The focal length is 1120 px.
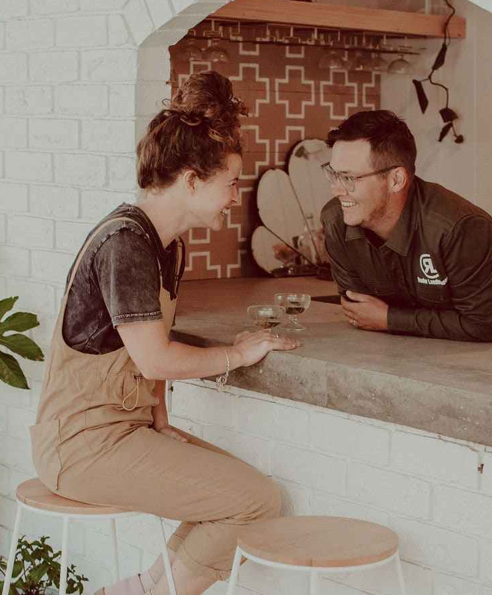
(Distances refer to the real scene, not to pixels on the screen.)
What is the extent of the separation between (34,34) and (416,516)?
1.89 m

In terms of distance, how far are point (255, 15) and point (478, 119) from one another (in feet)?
4.54

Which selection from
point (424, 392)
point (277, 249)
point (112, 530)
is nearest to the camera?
point (424, 392)

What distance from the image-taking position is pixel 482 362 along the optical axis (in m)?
2.74

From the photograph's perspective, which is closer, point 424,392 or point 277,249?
point 424,392

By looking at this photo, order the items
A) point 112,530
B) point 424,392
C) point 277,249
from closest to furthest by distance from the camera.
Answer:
point 424,392
point 112,530
point 277,249

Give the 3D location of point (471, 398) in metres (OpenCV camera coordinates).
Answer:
(0.48, 0.22, 2.39)

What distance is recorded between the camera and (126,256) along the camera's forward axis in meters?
2.60

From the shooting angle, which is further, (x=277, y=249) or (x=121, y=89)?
(x=277, y=249)

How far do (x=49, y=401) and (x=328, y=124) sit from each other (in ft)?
8.21

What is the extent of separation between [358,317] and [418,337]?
19 centimetres

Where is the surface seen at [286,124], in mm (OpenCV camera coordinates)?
(171, -730, 4752)

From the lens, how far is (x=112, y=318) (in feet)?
8.49

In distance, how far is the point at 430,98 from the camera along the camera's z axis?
511cm

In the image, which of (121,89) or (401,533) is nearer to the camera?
(401,533)

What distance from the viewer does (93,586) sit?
11.7ft

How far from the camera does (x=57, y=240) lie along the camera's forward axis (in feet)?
11.4

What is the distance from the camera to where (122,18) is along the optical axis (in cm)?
318

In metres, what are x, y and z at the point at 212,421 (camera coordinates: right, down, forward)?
(-0.09, 0.35, 3.15)

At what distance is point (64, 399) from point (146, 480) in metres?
0.29

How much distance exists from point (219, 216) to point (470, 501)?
0.92m

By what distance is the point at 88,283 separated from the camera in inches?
106

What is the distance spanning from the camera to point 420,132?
5.17 meters
